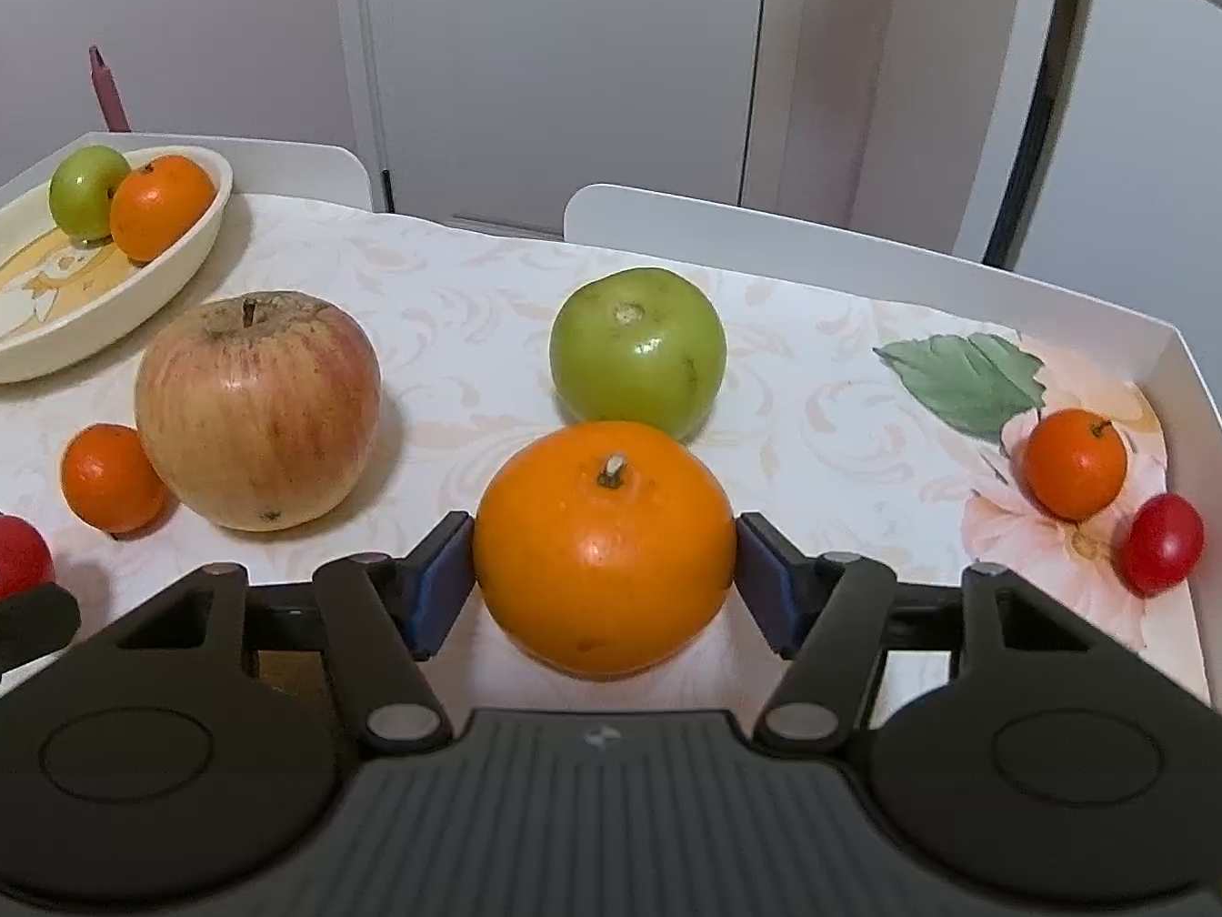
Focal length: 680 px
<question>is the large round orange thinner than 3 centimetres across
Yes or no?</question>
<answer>No</answer>
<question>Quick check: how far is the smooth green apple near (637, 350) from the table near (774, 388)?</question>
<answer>7.0 centimetres</answer>
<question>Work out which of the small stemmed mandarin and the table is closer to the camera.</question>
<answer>The small stemmed mandarin</answer>
